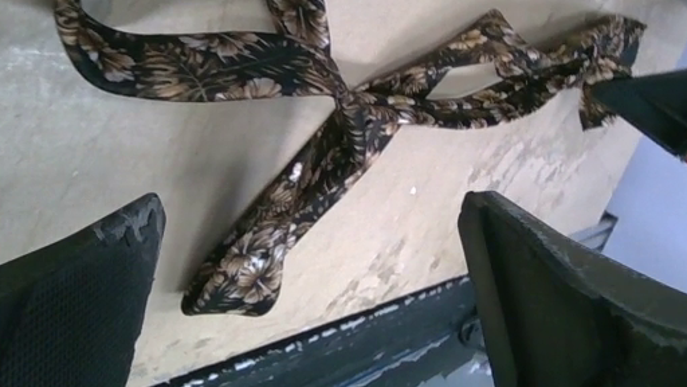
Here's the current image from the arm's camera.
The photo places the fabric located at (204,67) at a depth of 19.4 centimeters.
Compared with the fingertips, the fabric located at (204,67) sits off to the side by 4.2 centimeters left.
